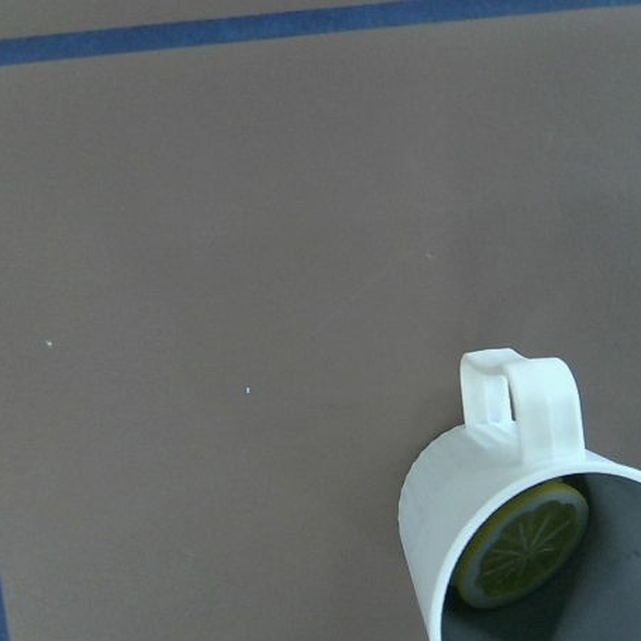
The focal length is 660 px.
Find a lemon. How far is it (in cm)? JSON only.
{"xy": [527, 538], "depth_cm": 23.1}
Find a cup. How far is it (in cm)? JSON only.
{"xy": [637, 605], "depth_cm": 21.8}
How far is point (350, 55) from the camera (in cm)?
25.8
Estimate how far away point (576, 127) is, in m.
0.265
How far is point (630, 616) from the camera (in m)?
0.219
